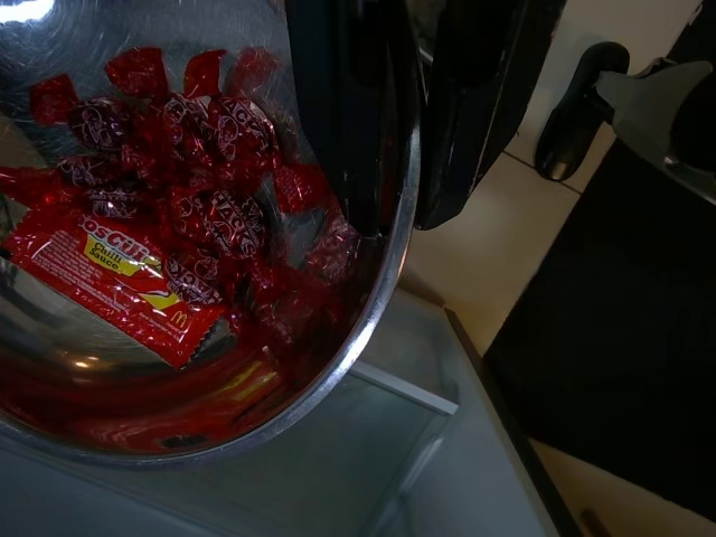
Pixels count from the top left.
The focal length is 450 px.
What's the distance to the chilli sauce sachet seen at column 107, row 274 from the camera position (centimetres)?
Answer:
Its depth is about 15.7 centimetres.
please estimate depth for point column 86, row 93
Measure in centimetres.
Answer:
Maybe 14.4 centimetres.
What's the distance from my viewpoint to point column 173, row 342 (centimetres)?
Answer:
Depth: 14.7 centimetres.
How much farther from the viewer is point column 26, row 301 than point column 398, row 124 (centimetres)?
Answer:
Point column 26, row 301 is farther by 7.3 centimetres.
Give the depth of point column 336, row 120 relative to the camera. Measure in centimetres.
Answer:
6.9 centimetres from the camera.
